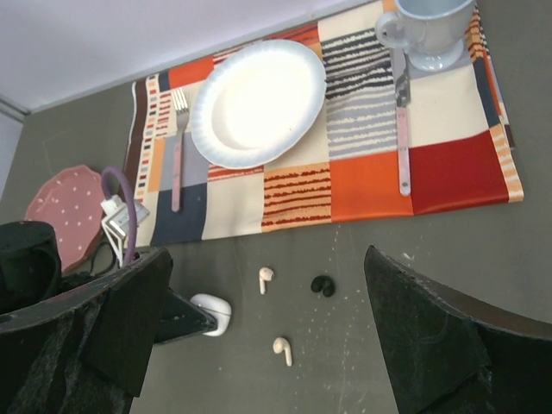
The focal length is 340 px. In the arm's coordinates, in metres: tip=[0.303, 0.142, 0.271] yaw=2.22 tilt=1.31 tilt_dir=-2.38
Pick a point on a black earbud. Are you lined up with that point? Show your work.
Black earbud: pixel (323, 284)
Going straight down, the gripper lands at: (360, 315)
Offset right in the picture ≈ -0.038 m
Offset up in the picture ≈ 0.035 m
Picture right, in the arm's axes = (cos(yaw), sin(yaw)) = (cos(2.22), sin(2.22)) = (-0.605, 0.797)
Picture up, in the arm's axes = (-sin(yaw), cos(yaw)) = (-0.797, -0.605)
Move = offset right × picture right + offset up × picture up = -0.038 × (-0.605, 0.797) + 0.035 × (-0.797, -0.605) = (-0.005, -0.051) m
Target = tip + move = (0.303, 0.142) + (-0.005, -0.051) = (0.298, 0.091) m
Distance to move = √((-0.005)² + (-0.051)²) = 0.051 m
Lined up (within 0.02 m)? 0.051 ≥ 0.02, so no
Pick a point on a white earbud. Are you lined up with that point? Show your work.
White earbud: pixel (280, 345)
Going straight down, the gripper lands at: (360, 315)
Offset right in the picture ≈ -0.090 m
Offset up in the picture ≈ -0.029 m
Picture right, in the arm's axes = (cos(yaw), sin(yaw)) = (cos(2.22), sin(2.22)) = (-0.605, 0.797)
Picture up, in the arm's axes = (-sin(yaw), cos(yaw)) = (-0.797, -0.605)
Move = offset right × picture right + offset up × picture up = -0.090 × (-0.605, 0.797) + (-0.029) × (-0.797, -0.605) = (0.078, -0.054) m
Target = tip + move = (0.303, 0.142) + (0.078, -0.054) = (0.381, 0.088) m
Distance to move = √(0.078² + (-0.054)²) = 0.095 m
Lined up (within 0.02 m)? 0.095 ≥ 0.02, so no
